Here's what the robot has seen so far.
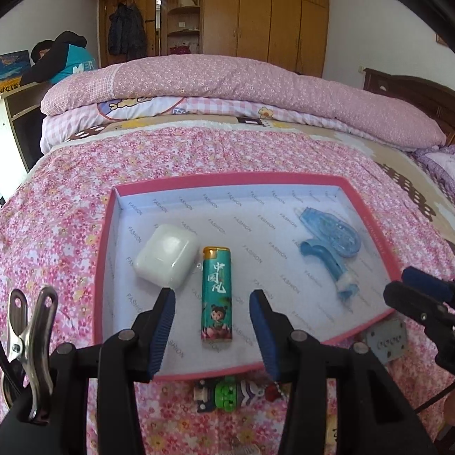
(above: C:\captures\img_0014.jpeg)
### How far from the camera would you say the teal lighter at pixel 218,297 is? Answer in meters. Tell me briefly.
Somewhere near 0.158 m.

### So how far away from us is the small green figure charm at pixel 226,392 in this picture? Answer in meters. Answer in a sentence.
That's 0.116 m.

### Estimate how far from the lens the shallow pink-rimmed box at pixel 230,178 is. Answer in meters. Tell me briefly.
Somewhere near 0.218 m.

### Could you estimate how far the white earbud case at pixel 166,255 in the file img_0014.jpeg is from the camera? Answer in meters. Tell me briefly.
About 0.165 m from the camera.

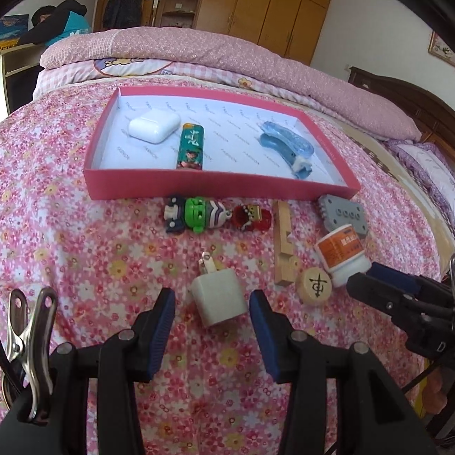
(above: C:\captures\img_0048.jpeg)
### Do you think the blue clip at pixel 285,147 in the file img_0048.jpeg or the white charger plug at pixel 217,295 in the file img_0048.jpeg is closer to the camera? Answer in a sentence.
The white charger plug is closest.

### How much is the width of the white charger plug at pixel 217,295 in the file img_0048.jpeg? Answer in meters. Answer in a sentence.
It measures about 0.029 m.

